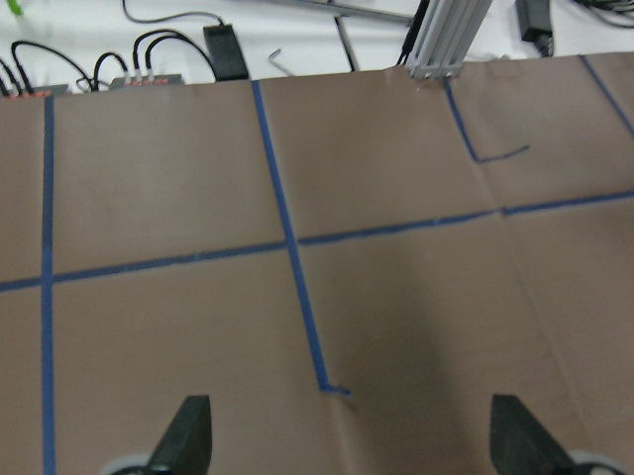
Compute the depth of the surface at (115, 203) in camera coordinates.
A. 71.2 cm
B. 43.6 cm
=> B.
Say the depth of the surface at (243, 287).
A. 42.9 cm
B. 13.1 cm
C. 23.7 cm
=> A.
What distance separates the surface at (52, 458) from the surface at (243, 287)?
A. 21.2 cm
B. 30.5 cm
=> A.
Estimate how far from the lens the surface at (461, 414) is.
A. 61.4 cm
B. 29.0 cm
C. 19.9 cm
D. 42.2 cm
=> D.
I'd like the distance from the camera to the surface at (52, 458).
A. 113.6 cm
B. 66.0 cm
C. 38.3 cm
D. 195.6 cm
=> C.
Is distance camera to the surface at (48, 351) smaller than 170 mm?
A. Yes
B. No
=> B.
